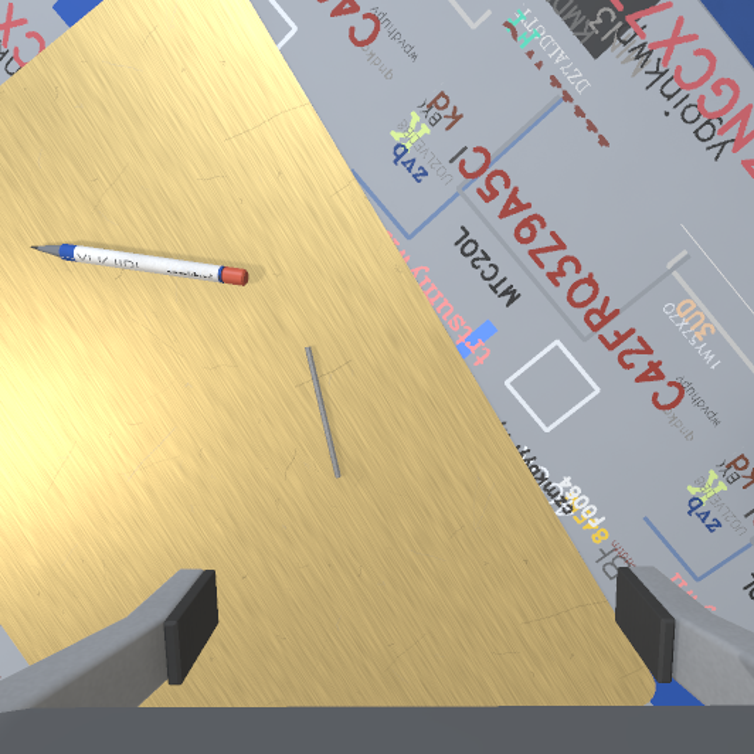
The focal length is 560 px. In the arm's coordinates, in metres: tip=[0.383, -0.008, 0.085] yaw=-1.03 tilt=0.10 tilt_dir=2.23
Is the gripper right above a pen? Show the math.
Pen: pixel (148, 264)
Where the gripper would land: (442, 418)
Offset right in the picture ~ -0.141 m
Offset up in the picture ~ 0.076 m
Picture right, in the arm's axes = (cos(yaw), sin(yaw)) = (cos(-1.03), sin(-1.03)) = (0.515, -0.857)
Picture up, in the arm's axes = (-sin(yaw), cos(yaw)) = (0.857, 0.515)
Move = offset right * picture right + offset up * picture up = -0.141 * (0.515, -0.857) + 0.076 * (0.857, 0.515) = (-0.007, 0.160) m
New position = tip + move = (0.383, -0.008) + (-0.007, 0.160) = (0.376, 0.152) m
Length of the move = sqrt((-0.007)**2 + 0.160**2) = 0.160 m
Lined up (within 0.02 m)? 0.160 >= 0.02, so no
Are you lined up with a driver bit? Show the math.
Driver bit: pixel (322, 411)
Where the gripper would land: (442, 418)
Offset right in the picture ~ -0.059 m
Offset up in the picture ~ 0.003 m
Picture right, in the arm's axes = (cos(yaw), sin(yaw)) = (cos(-1.03), sin(-1.03)) = (0.515, -0.857)
Picture up, in the arm's axes = (-sin(yaw), cos(yaw)) = (0.857, 0.515)
Move = offset right * picture right + offset up * picture up = -0.059 * (0.515, -0.857) + 0.003 * (0.857, 0.515) = (-0.028, 0.052) m
New position = tip + move = (0.383, -0.008) + (-0.028, 0.052) = (0.355, 0.044) m
Length of the move = sqrt((-0.028)**2 + 0.052**2) = 0.059 m
Lined up (within 0.02 m)? 0.059 >= 0.02, so no
